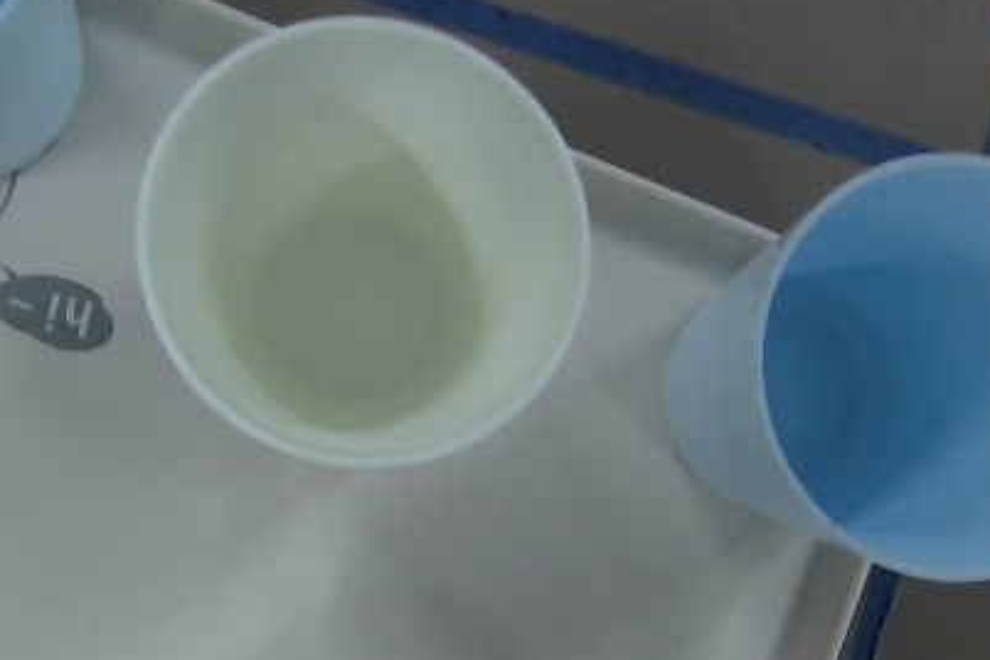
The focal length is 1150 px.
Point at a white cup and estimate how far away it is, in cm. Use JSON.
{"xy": [365, 242], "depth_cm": 27.2}
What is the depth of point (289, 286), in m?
0.271
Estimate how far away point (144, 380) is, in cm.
26.9
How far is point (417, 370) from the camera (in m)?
0.272
